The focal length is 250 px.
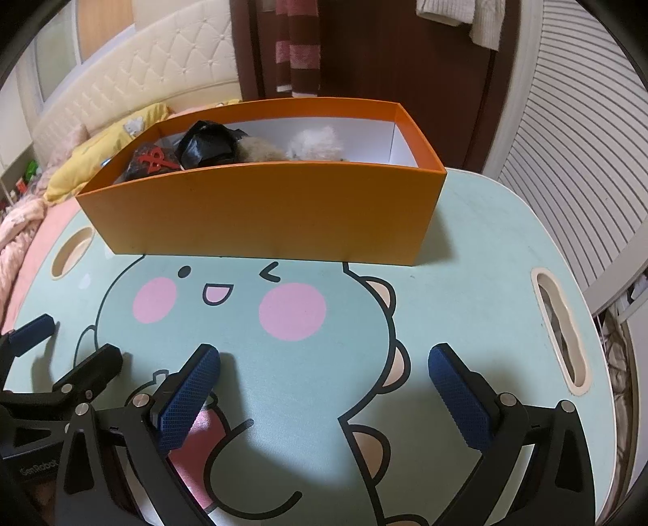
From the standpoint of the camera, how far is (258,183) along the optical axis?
0.105 m

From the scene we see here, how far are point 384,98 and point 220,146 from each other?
665 millimetres

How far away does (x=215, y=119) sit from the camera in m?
0.188

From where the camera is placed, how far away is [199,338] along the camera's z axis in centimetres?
11.9

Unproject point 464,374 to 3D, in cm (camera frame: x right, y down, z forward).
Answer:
(5.2, 3.6, 7.4)

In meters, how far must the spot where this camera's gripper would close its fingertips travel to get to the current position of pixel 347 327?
0.016

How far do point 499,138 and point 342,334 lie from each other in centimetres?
82.5

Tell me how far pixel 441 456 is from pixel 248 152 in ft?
0.688

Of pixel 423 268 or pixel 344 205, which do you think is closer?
pixel 344 205

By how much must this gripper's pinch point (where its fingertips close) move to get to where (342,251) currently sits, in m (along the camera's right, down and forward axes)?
(0.010, -0.049, 0.012)

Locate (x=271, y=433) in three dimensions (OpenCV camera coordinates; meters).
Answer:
(-0.022, 0.069, 0.090)

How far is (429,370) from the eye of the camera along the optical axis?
0.104 metres

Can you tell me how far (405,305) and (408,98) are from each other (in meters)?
0.713

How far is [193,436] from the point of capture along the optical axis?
8.6 centimetres

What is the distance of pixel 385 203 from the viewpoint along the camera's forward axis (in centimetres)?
11.1

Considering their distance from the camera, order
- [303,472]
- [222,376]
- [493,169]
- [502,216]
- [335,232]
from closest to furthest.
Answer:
[303,472] → [222,376] → [335,232] → [502,216] → [493,169]

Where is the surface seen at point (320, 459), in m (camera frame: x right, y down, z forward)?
(-0.001, 0.078, 0.083)

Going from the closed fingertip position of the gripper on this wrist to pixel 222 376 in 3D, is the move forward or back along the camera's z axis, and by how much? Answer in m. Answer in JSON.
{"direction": "back", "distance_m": 0.022}

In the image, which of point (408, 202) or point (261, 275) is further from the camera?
point (261, 275)

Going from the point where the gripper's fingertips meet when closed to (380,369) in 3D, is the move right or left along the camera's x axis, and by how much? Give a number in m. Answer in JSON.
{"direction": "right", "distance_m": 0.026}

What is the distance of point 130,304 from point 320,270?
0.435 feet

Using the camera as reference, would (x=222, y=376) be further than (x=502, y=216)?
No

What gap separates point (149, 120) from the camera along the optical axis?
546 millimetres

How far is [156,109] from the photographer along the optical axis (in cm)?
57.1

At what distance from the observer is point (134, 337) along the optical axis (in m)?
0.117

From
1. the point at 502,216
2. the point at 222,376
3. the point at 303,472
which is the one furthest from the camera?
the point at 502,216

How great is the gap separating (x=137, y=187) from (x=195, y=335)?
90mm
